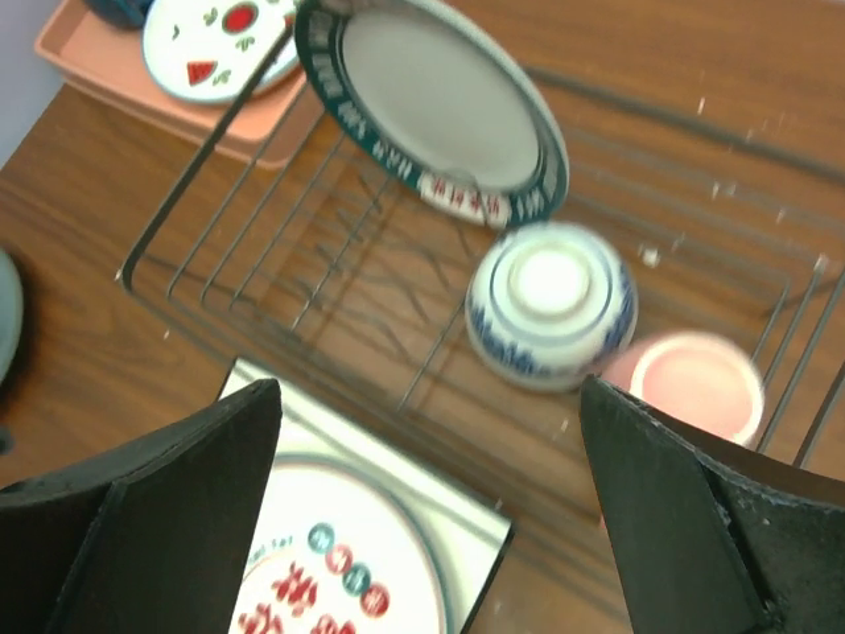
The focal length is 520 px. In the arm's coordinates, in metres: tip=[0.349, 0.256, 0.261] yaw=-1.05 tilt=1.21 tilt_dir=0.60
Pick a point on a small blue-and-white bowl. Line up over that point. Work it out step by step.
Small blue-and-white bowl: at (552, 303)
Going straight down, the gripper lands at: (502, 456)
Gap right in the picture ≈ 0.041 m
Gap up in the picture ≈ 0.084 m
Picture right, in the arm's axes = (cos(yaw), sin(yaw)) = (cos(-1.05), sin(-1.05)) = (0.498, -0.867)
Picture up, in the arm's axes = (-sin(yaw), cos(yaw)) = (0.867, 0.498)
Move = gap right × picture right + gap up × picture up = 0.041 × (0.498, -0.867) + 0.084 × (0.867, 0.498) = (0.093, 0.006) m
Target = tip + move = (0.349, 0.256) + (0.093, 0.006) = (0.442, 0.262) m
Length of the move = √(0.093² + 0.006²) = 0.093 m
Lined up before the move (within 0.02 m)? 0.093 ≥ 0.02, so no
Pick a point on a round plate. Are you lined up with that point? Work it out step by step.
Round plate: at (417, 85)
Going straight down, the gripper lands at: (502, 456)
Gap right in the picture ≈ -0.031 m
Gap up in the picture ≈ 0.211 m
Picture right, in the arm's axes = (cos(yaw), sin(yaw)) = (cos(-1.05), sin(-1.05)) = (0.498, -0.867)
Picture up, in the arm's axes = (-sin(yaw), cos(yaw)) = (0.867, 0.498)
Move = gap right × picture right + gap up × picture up = -0.031 × (0.498, -0.867) + 0.211 × (0.867, 0.498) = (0.167, 0.132) m
Target = tip + move = (0.349, 0.256) + (0.167, 0.132) = (0.516, 0.388) m
Length of the move = √(0.167² + 0.132²) = 0.213 m
Lined up (within 0.02 m)? 0.213 ≥ 0.02, so no
